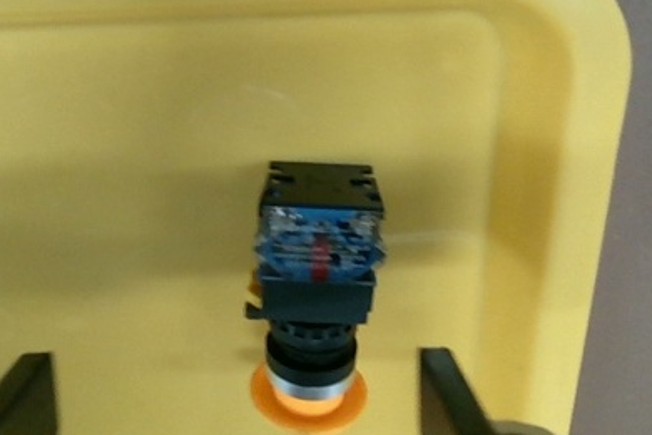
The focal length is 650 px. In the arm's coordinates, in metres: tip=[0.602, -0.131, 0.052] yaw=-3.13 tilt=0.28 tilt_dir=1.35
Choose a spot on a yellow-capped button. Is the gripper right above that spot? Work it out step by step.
Yellow-capped button: at (313, 293)
Going straight down, the gripper lands at: (249, 290)
Error right in the image ~ 0.019 m
Error up in the image ~ 0.005 m
Image right, in the arm's axes = (cos(yaw), sin(yaw)) = (cos(-3.13), sin(-3.13)) = (-1.000, -0.012)
Image up, in the arm's axes = (-sin(yaw), cos(yaw)) = (0.012, -1.000)
Move = error right * image right + error up * image up = 0.019 * (-1.000, -0.012) + 0.005 * (0.012, -1.000) = (-0.019, -0.005) m
Goal = tip + move = (0.602, -0.131) + (-0.019, -0.005) = (0.583, -0.136) m
Length of the move = sqrt((-0.019)**2 + (-0.005)**2) = 0.01965 m
Lined up (within 0.02 m)? 0.01965 < 0.02, so yes
